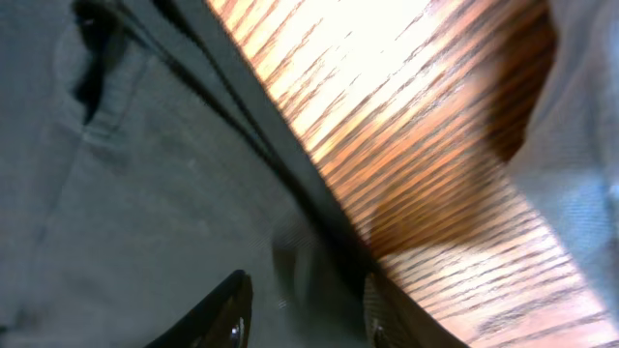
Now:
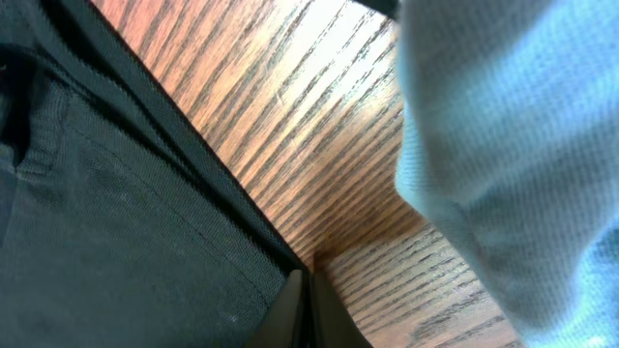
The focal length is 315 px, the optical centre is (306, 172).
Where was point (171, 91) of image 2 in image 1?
[252, 54]
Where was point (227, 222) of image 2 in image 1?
[294, 197]
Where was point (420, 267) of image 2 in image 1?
[499, 259]
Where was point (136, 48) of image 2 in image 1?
[220, 8]
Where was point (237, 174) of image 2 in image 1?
[312, 147]
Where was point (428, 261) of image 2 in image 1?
[511, 254]
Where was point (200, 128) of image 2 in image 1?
[279, 96]
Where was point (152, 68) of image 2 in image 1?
[234, 29]
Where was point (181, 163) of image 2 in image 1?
[252, 132]
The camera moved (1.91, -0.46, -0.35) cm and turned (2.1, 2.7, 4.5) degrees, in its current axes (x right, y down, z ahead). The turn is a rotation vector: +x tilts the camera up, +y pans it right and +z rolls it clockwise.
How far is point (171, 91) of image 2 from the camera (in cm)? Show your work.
Match in image 1: (252, 54)
Lens distortion: small
With the camera's turn undone = (252, 54) rotated by (-2.1, -2.7, -4.5) degrees = (229, 71)
Parallax in x = 229 − 171 = 58 px
Pixels from centre = 229 − 306 = -77 px
Depth = (focal length × move right − pixels from centre × move ahead) ÷ parallax = (315 × 1.91 − (-77) × (-0.35)) ÷ 58 = (601.65 − 26.95) ÷ 58 = 574.7 ÷ 58 = 9.9 cm
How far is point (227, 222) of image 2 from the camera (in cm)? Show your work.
Match in image 1: (294, 197)
Lens distortion: small
With the camera's turn undone = (294, 197) rotated by (-2.1, -2.7, -4.5) degrees = (282, 210)
Parallax in x = 282 − 227 = 55 px
Pixels from centre = 282 − 306 = -24 px
Depth = (focal length × move right − pixels from centre × move ahead) ÷ parallax = (315 × 1.91 − (-24) × (-0.35)) ÷ 55 = (601.65 − 8.4) ÷ 55 = 593.25 ÷ 55 = 10.8 cm
